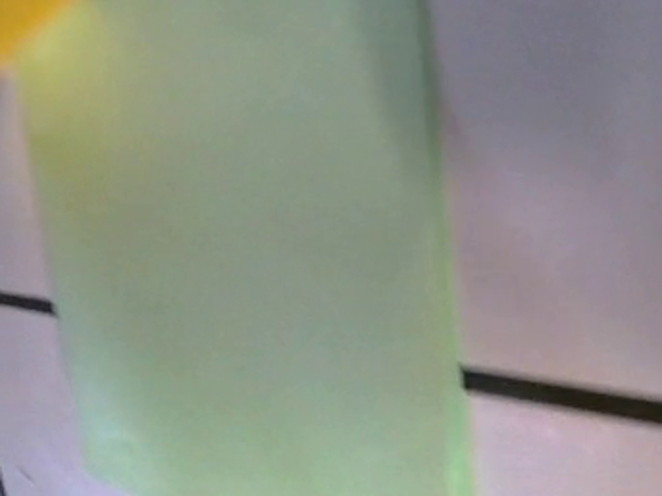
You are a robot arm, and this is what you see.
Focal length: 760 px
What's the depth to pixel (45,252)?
around 7 inches
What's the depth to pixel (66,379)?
around 7 inches
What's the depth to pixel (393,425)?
around 5 inches
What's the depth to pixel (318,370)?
around 5 inches
